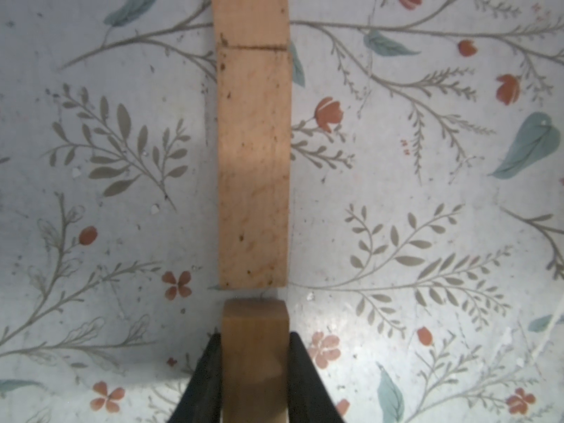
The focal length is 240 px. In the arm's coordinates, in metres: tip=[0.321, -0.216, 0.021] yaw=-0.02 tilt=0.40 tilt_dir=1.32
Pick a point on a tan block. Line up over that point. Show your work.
Tan block: pixel (255, 366)
Going straight down, the gripper lands at: (253, 344)
Offset right in the image ≈ 0.000 m
Offset up in the image ≈ -0.001 m
Image right, in the arm's axes = (cos(yaw), sin(yaw)) = (cos(-0.02), sin(-0.02)) = (1.000, -0.020)
Image up, in the arm's axes = (-sin(yaw), cos(yaw)) = (0.020, 1.000)
Move = offset right × image right + offset up × image up = 0.000 × (1.000, -0.020) + (-0.001) × (0.020, 1.000) = (0.000, -0.001) m
Goal = tip + move = (0.321, -0.216) + (0.000, -0.001) = (0.321, -0.217) m
Distance to move = √(0.000² + (-0.001)²) = 0.001 m
Lined up before the move (within 0.02 m)? 0.001 < 0.02, so yes
